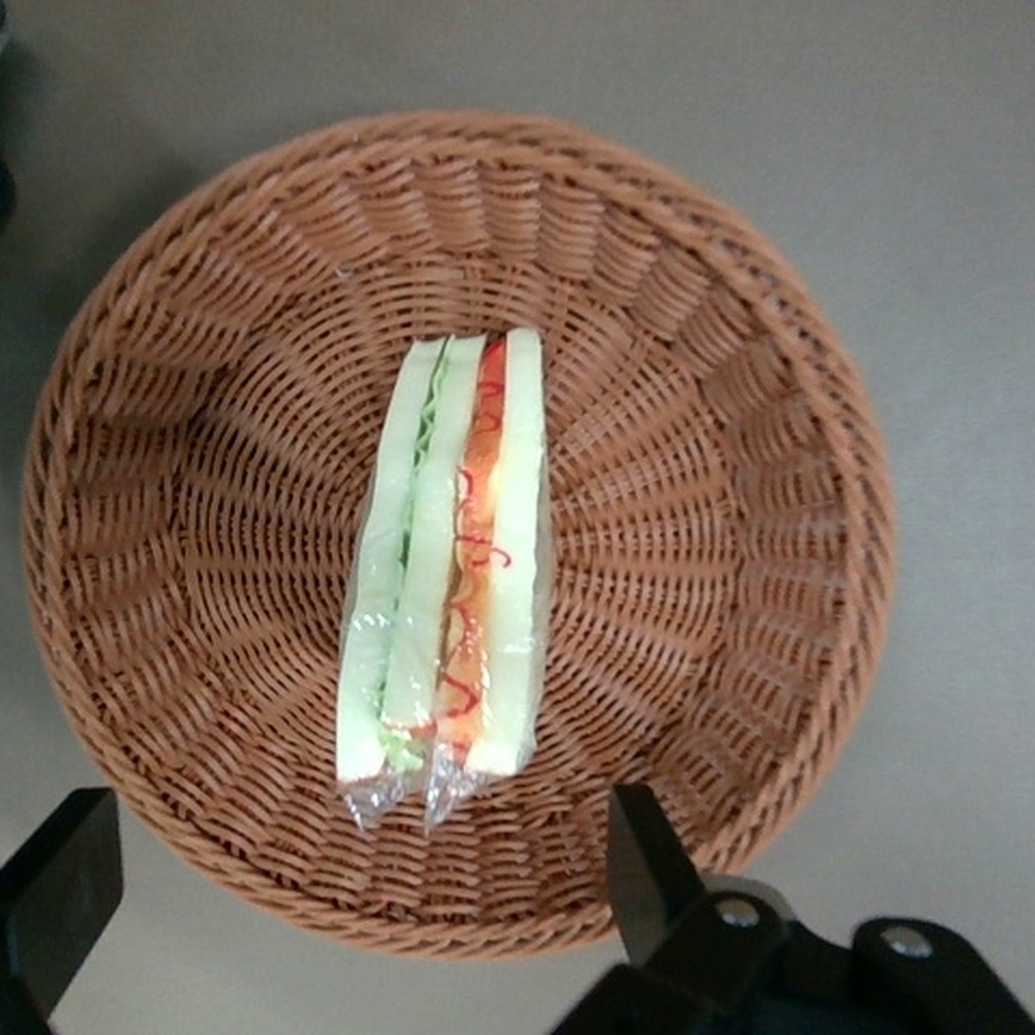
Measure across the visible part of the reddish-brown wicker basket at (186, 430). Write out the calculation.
Actual size ~ 28.9 cm
Edge pixels: (70, 722), (838, 344)
Apparent size = sqrt((838 - 70)**2 + (722 - 344)**2) = 856 px
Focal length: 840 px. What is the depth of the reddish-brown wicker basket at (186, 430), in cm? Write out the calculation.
Depth = focal length * actual size / apparent size = 840 * 28.9 / 856 = 28.4 cm
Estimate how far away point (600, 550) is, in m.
0.31
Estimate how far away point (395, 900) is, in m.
0.32
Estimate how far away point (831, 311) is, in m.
0.30
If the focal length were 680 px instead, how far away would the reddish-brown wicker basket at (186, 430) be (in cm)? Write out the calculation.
Depth = focal length * actual size / apparent size = 680 * 28.9 / 856 = 23.0 cm
